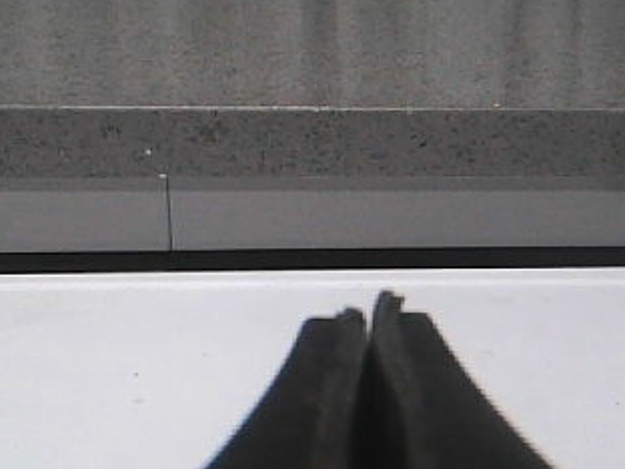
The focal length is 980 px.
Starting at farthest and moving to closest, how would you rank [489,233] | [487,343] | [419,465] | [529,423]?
[489,233], [487,343], [529,423], [419,465]

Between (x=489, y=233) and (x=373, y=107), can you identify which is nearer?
(x=373, y=107)

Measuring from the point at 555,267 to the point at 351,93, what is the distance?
15.5 centimetres

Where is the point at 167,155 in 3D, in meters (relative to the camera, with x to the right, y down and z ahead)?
(-0.075, -0.041, 0.508)

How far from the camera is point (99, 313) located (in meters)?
0.506

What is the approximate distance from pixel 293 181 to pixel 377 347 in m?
0.416

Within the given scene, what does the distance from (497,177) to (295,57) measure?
148 millimetres

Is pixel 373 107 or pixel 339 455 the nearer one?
pixel 339 455

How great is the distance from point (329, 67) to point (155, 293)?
164 millimetres

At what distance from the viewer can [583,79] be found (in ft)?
1.806

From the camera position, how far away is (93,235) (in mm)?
542

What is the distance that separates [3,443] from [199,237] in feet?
0.546

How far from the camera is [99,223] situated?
1.768 ft

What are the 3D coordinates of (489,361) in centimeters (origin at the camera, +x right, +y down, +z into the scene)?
(8.4, 6.0, 46.8)

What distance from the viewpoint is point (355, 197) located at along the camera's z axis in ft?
1.756

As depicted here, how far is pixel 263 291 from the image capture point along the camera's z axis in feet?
1.723

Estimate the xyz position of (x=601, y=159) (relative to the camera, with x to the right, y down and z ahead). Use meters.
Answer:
(0.154, -0.040, 0.515)

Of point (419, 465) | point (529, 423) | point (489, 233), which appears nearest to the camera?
point (419, 465)

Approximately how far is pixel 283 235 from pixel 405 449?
1.512ft

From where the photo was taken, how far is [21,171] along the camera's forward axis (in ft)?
1.676

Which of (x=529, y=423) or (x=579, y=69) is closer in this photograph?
(x=529, y=423)

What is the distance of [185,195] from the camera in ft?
1.743

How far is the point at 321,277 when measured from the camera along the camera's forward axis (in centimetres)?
53.8
